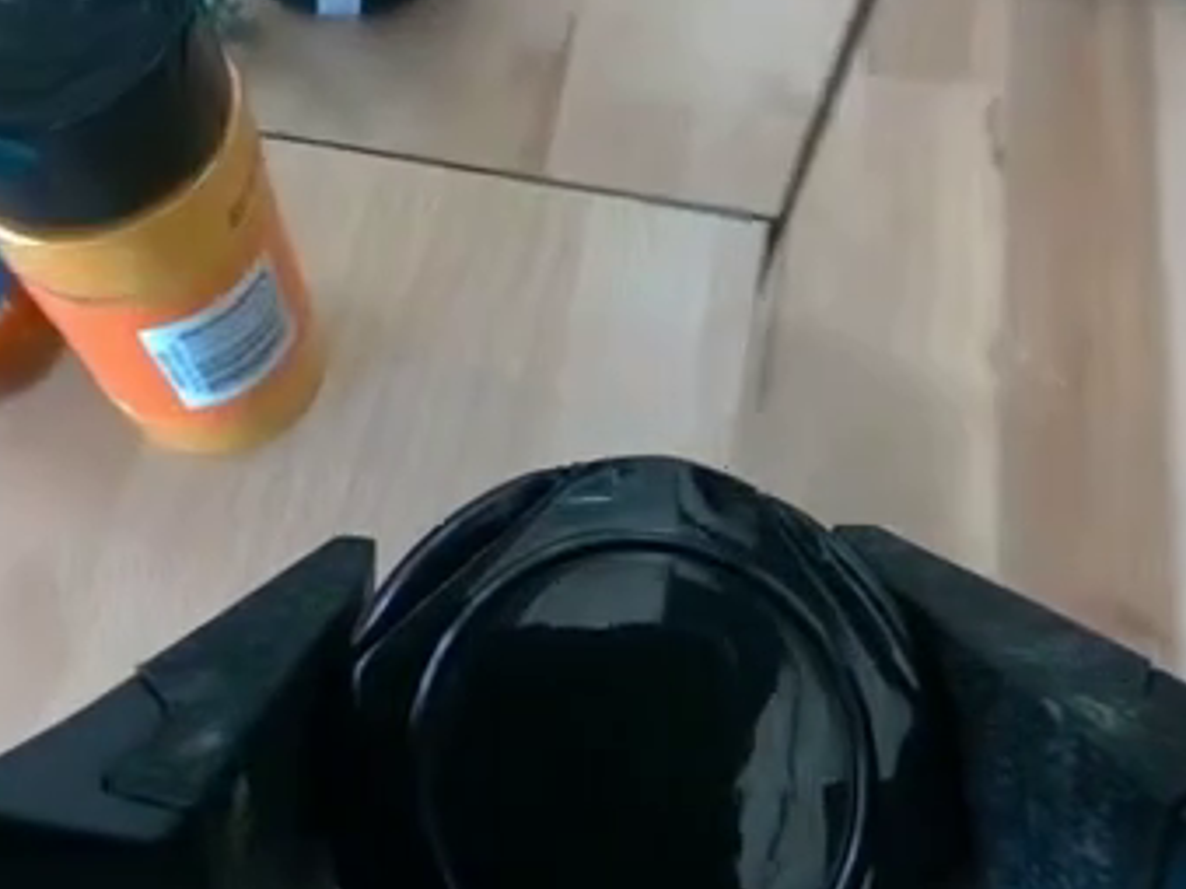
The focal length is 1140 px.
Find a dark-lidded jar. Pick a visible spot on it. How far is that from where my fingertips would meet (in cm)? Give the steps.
Where the fingertips would meet: pixel (612, 579), depth ≈ 11.0 cm
Dark-lidded jar: pixel (634, 722), depth ≈ 7.8 cm
Ahead = object depth − fingertip depth = 7.8 − 11.0 = -3.2 cm
Right of the fingertips ≈ -0.1 cm
Down from the fingertips ≈ 0.4 cm
Total distance = √(ahead² + right² + down²) = √((-3.2)² + (-0.1)² + 0.4²) = 3.2 cm
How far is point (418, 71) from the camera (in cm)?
34.3
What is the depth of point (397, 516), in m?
0.238
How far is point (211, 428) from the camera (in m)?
0.231
